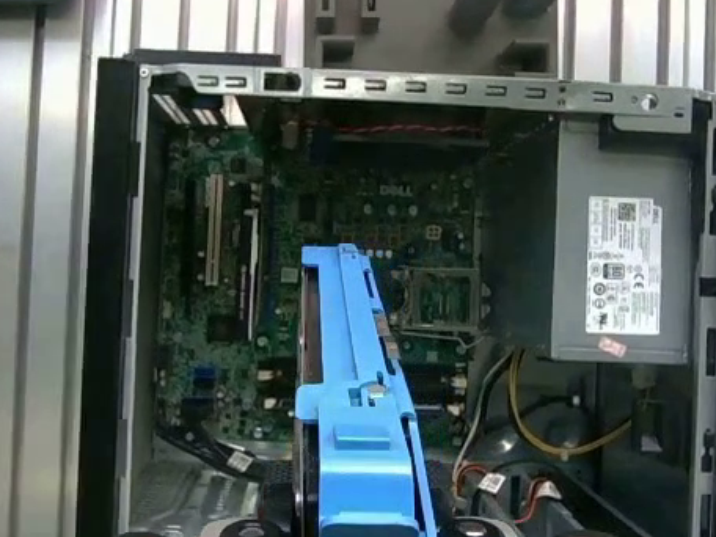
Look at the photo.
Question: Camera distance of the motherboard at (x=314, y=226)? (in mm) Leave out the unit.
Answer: 488

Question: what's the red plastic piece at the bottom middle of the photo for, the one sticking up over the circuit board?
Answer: it's blue, not red, and its purpose isn't clear.

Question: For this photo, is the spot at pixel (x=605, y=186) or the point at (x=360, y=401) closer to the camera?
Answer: point at (x=360, y=401)

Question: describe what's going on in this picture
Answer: an open desktop computer case is seen from above, lying on a ribbed metal surface. inside are a green circuit board, a grey metal box with a white label and some loose cables. a bright blue plastic piece reaches up from the bottom edge over the middle of the case.

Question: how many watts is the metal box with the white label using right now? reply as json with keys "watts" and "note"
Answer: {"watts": null, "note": "can't tell from a photo"}

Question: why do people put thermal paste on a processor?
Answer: it fills tiny gaps so heat moves better from the chip to the cooler.

